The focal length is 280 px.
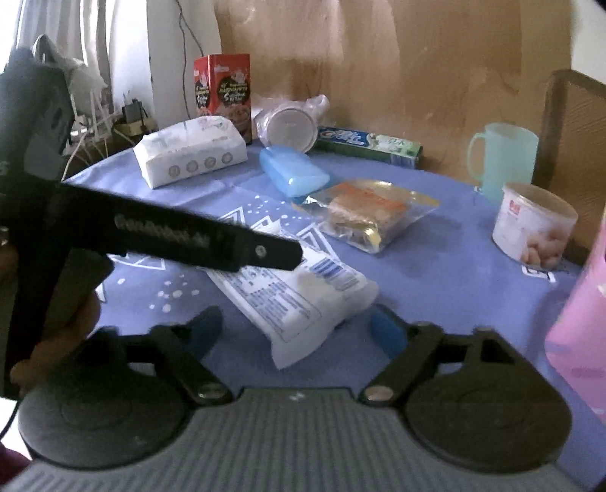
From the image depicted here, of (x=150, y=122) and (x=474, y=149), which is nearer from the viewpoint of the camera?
(x=474, y=149)

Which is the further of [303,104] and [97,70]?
[97,70]

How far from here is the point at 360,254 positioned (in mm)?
214

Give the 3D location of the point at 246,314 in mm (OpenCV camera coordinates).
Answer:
(-28, 42, 158)

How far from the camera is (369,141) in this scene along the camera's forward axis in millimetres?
434

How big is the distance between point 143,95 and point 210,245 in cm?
81.3

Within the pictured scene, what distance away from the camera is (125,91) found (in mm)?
721

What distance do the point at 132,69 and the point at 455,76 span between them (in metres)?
0.86

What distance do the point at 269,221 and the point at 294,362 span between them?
0.489 ft

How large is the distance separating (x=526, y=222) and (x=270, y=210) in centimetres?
24.2

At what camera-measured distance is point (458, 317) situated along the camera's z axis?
15.2 centimetres

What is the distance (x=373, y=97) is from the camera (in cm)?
45.2

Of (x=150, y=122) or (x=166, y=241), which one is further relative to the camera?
(x=150, y=122)

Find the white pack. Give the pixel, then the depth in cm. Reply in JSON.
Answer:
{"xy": [303, 295], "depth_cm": 16.2}

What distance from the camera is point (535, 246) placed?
17.4 cm

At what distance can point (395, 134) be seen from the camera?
0.46 meters

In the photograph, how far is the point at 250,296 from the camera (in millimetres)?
167

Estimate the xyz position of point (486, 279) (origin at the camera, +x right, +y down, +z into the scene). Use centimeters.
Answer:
(14.5, 2.8, 17.7)
